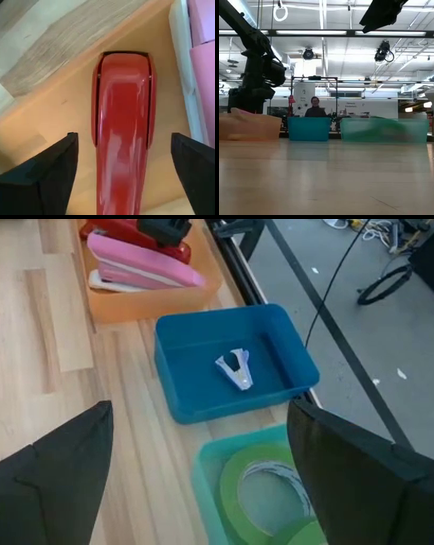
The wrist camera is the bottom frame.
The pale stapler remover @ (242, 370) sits four hundred sixty-three millimetres from the camera.
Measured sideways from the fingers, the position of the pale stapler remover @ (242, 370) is eighty-three millimetres right.
